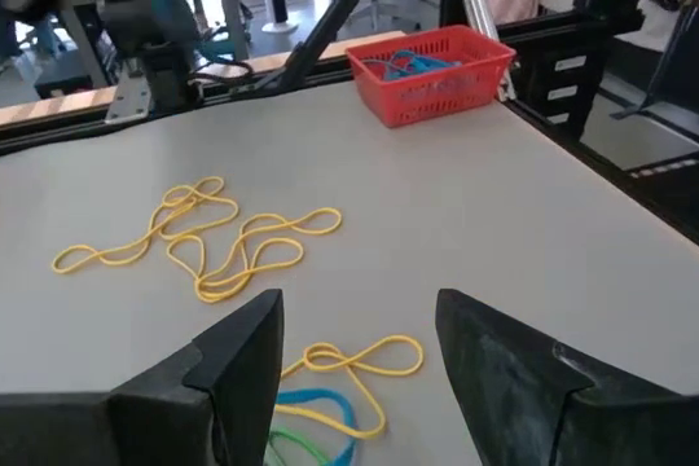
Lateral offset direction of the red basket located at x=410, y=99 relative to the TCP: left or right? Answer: Right.
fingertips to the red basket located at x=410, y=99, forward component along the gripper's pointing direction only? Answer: The red basket located at x=410, y=99: 13.8 inches.
